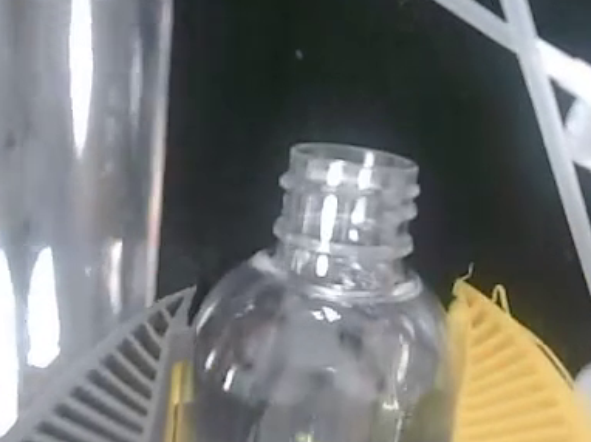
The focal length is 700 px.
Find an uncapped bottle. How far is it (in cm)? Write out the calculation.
Location: (321, 376)
Edge pixels: (194, 366), (446, 371)
Span in pixels = √((446 − 194)² + (371 − 366)²) = 252 px
Actual span ≈ 4.8 cm
Distance = focal length × actual span / span in pixels = 700 × 4.8 / 252 = 13.3 cm
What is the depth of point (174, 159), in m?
0.142
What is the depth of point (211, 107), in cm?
13.9
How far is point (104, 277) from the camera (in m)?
0.147
